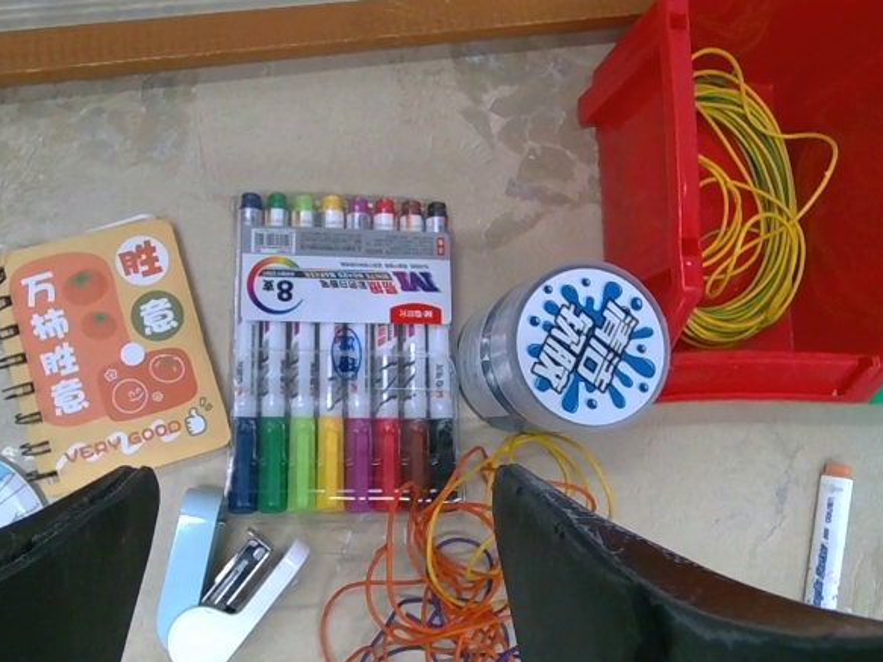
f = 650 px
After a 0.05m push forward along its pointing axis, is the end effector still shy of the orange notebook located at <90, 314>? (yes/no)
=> Yes
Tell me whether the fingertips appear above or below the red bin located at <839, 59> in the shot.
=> In the shot, the fingertips are below the red bin located at <839, 59>.
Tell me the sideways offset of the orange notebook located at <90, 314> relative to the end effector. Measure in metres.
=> That's 0.105m to the left.
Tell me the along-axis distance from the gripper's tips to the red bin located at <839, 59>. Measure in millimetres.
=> 216mm forward.
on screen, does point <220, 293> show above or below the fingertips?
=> In the picture, point <220, 293> is above the fingertips.
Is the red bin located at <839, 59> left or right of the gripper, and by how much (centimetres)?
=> Just about 22.5cm to the right.
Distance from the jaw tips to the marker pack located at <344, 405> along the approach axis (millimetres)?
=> 98mm more.
